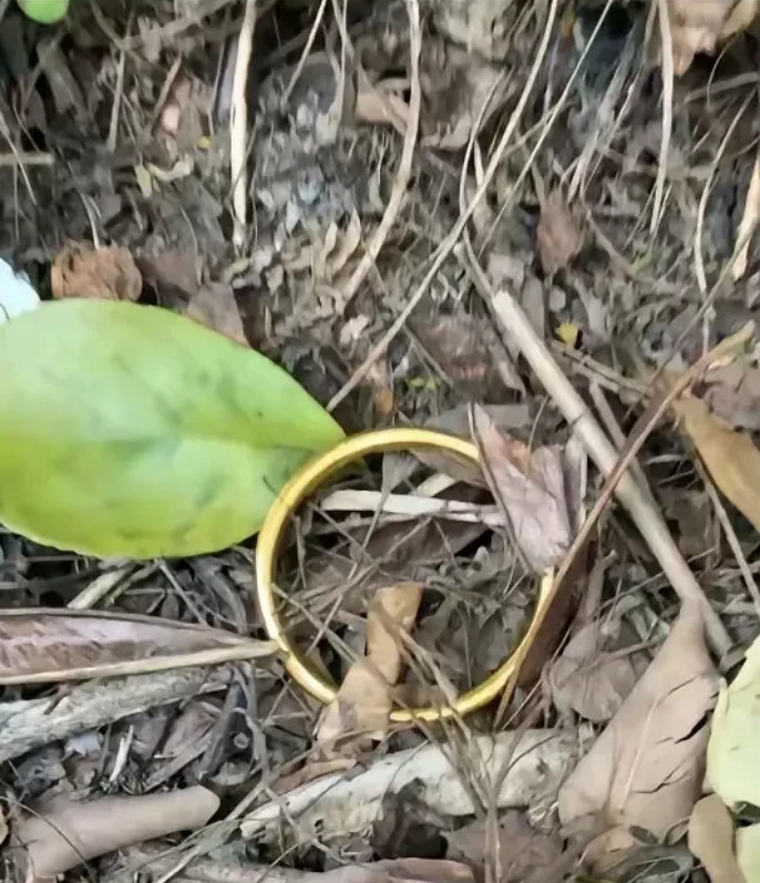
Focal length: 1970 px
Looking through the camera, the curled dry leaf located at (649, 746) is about 13.8 cm away.
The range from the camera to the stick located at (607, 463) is 14.1 cm.
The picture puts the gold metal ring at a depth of 14.3 cm.
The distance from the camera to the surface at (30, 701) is 14.3 cm.
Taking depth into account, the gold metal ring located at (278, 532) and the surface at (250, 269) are 2.0 cm apart.
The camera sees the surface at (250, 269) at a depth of 14.8 cm.
